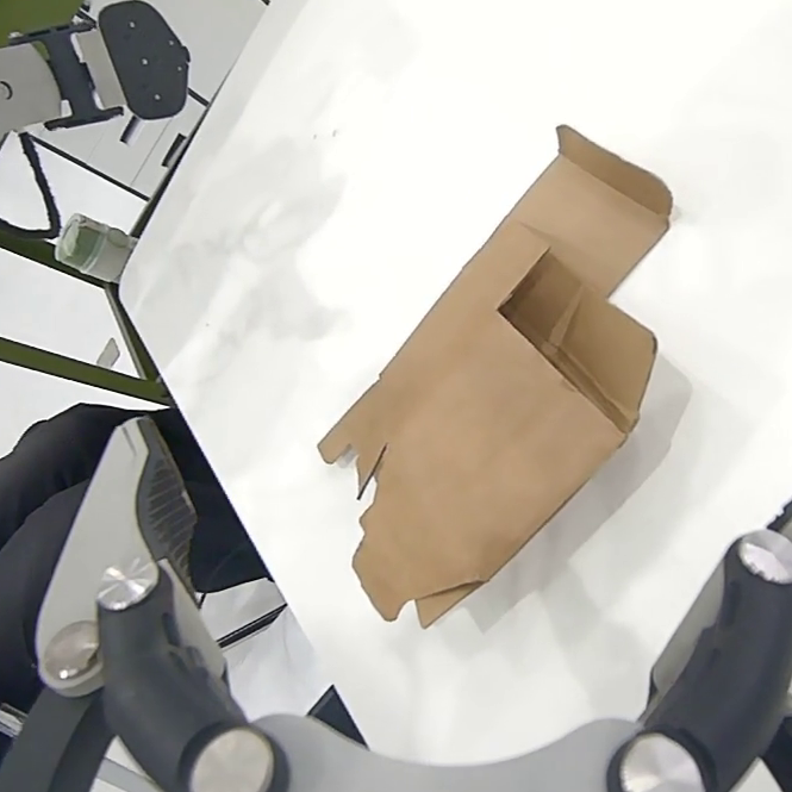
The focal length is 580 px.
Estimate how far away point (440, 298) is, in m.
0.330
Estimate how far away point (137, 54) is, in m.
0.304
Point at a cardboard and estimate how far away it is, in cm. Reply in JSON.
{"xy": [518, 384], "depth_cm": 23.8}
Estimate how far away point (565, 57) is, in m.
0.320
